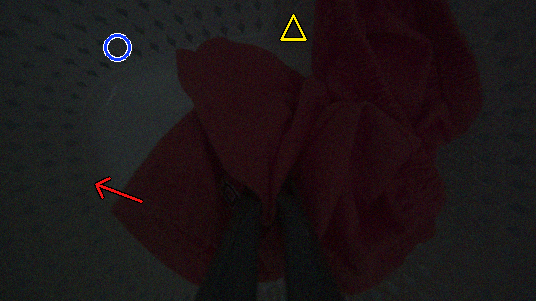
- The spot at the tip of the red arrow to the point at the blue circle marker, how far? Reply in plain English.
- Looks like 11.5 centimeters.
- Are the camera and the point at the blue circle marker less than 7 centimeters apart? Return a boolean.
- False
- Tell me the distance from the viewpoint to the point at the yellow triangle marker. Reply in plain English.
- It's roughly 16.0 centimeters from the lens.
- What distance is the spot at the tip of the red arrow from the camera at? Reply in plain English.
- The spot at the tip of the red arrow sits about 17.1 centimeters away.
